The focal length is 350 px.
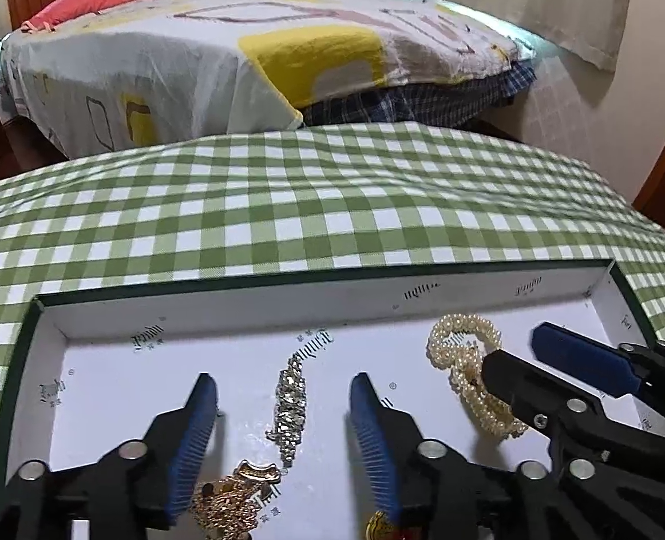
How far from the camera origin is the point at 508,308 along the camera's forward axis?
0.600 feet

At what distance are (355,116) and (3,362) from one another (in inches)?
17.51

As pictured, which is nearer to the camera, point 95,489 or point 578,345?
point 95,489

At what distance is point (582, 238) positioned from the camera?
0.239 m

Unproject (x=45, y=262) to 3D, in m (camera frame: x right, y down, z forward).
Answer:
(-0.177, -0.008, 0.167)

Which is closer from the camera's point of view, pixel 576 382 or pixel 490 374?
pixel 490 374

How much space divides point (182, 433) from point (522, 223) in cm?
24.6

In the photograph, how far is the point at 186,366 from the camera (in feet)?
0.458

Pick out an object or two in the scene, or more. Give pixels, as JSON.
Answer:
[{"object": "glittery silver rhinestone strand", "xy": [291, 413]}]

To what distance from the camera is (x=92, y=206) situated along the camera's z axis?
20.2 cm

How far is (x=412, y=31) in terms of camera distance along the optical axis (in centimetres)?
58.4

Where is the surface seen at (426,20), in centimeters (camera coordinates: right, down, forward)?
(27.5, -67.1, 75.3)

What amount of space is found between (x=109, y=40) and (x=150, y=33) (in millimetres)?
130

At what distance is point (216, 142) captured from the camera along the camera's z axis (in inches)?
10.96

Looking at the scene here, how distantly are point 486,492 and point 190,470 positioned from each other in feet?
0.243

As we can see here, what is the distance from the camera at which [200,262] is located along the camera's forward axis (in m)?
0.182

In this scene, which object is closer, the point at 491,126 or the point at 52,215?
the point at 52,215

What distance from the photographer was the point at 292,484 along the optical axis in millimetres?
115
